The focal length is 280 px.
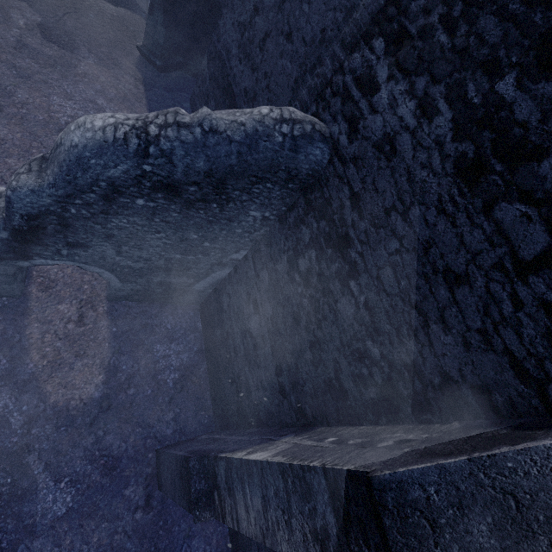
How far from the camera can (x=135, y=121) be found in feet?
9.37

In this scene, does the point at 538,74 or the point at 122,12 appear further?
the point at 122,12

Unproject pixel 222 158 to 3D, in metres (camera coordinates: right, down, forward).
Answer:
(-0.57, -1.25, 2.94)

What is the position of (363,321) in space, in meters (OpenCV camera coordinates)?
(0.87, 0.45, 2.75)

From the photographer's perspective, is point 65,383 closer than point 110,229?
No

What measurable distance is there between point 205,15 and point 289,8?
5.70 metres

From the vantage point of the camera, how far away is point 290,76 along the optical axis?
196 inches

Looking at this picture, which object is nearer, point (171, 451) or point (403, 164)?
point (403, 164)

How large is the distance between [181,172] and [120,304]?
149 inches

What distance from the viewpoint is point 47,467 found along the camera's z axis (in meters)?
4.09

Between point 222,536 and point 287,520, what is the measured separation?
4.08 metres

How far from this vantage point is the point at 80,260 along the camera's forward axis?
162 inches

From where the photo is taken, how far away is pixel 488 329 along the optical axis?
191 cm

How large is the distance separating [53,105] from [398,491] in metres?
9.53

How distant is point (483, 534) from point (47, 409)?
5581 millimetres

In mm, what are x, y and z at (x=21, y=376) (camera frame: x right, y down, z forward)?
(-4022, 1586, 4355)

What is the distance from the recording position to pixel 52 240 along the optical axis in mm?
3611

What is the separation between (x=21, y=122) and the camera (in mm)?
6066

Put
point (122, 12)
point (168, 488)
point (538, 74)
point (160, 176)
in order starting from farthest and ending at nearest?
point (122, 12) → point (168, 488) → point (160, 176) → point (538, 74)

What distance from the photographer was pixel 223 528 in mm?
4930

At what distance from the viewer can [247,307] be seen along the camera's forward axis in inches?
183

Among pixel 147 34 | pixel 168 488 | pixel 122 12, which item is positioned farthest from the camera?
pixel 122 12

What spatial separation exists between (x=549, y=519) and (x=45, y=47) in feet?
38.9
